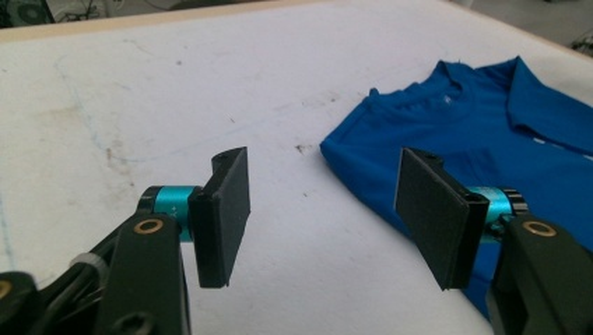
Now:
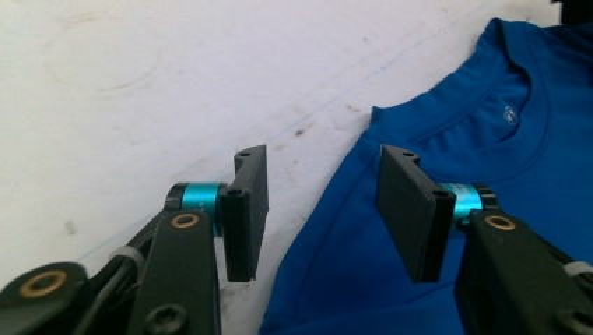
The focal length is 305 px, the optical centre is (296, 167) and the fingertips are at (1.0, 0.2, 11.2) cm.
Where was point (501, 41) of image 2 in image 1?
[445, 72]
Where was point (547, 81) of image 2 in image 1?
[474, 89]
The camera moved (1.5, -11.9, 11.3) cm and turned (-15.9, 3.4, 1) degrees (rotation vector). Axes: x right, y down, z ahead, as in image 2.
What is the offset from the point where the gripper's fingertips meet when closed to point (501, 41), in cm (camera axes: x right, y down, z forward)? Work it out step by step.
Same point in image 1: (445, 72)
Lens distortion: small
Corrected for the turn = (445, 72) rotated by (15.9, -3.4, -1) degrees = (439, -31)
Parallax in y = -31 - 41 = -72 px
Pixels from centre = -31 - 167 = -198 px
Depth = (focal length × move down - pixels from centre × move ahead) / parallax = (305 × (-11.9) - (-198) × 11.3) / (-72) = (-3629.5 - (-2237.4)) / (-72) = -1392.1 / (-72) = 19.3 cm
Right of the camera ≈ 13.1 cm
Down from the camera ≈ -8.1 cm
From the fingertips = (right, down, depth) - fingertips = (13.1, -8.1, 19.3) - (1.0, 0.2, 11.2) = (12.1, -8.3, 8.1) cm
Is that point where the fingertips would close? no
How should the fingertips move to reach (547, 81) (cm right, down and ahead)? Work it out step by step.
Same point in image 1: (474, 89)
Lens distortion: small
Corrected for the turn = (474, 89) rotated by (15.9, -3.4, -1) degrees = (468, -10)
Parallax in y = -10 - 81 = -91 px
Pixels from centre = -10 - 167 = -177 px
Depth = (focal length × move down - pixels from centre × move ahead) / parallax = (305 × (-11.9) - (-177) × 11.3) / (-91) = (-3629.5 - (-2000.1)) / (-91) = -1629.4 / (-91) = 17.9 cm
Right of the camera ≈ 14.9 cm
Down from the camera ≈ -5.1 cm
From the fingertips = (right, down, depth) - fingertips = (14.9, -5.1, 17.9) - (1.0, 0.2, 11.2) = (13.9, -5.3, 6.7) cm
Is that point where the fingertips would close? no
